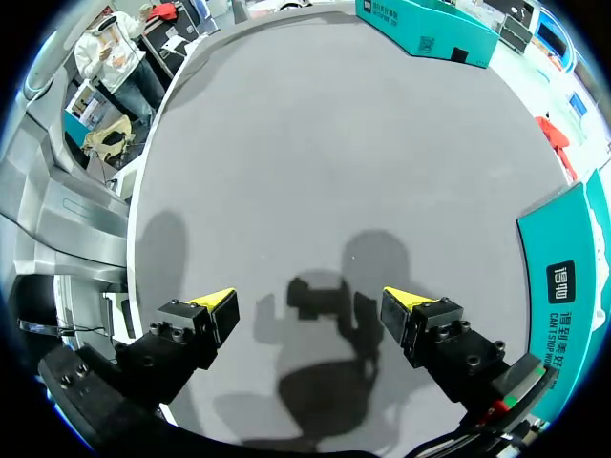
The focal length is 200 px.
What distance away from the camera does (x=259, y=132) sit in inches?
10.87

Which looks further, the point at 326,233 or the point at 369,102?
the point at 369,102

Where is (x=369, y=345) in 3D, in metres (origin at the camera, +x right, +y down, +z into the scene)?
(0.065, 0.132, 0.176)

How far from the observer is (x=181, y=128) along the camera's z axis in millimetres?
321

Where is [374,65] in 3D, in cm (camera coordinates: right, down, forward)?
(13.2, -30.5, 29.6)

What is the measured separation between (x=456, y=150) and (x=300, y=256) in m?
0.265

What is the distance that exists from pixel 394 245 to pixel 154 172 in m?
0.420

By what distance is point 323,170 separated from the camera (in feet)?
0.791

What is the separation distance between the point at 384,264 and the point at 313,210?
0.098 m

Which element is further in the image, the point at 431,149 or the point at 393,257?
the point at 431,149

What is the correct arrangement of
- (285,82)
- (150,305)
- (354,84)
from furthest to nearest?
(285,82) > (354,84) > (150,305)

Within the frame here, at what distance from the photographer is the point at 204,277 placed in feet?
0.737

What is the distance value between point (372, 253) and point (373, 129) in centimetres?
16.8

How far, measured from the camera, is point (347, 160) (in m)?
0.240

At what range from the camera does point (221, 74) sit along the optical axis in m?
0.362

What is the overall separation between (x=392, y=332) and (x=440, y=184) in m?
0.204

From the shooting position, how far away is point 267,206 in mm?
238

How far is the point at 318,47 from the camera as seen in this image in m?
0.340

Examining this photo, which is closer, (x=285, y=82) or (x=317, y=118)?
(x=317, y=118)

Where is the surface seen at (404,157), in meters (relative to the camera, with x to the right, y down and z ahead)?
(0.124, -0.080, 0.230)

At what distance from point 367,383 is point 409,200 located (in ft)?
0.705

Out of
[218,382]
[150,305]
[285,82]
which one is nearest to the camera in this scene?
[218,382]

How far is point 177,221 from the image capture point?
0.839 feet
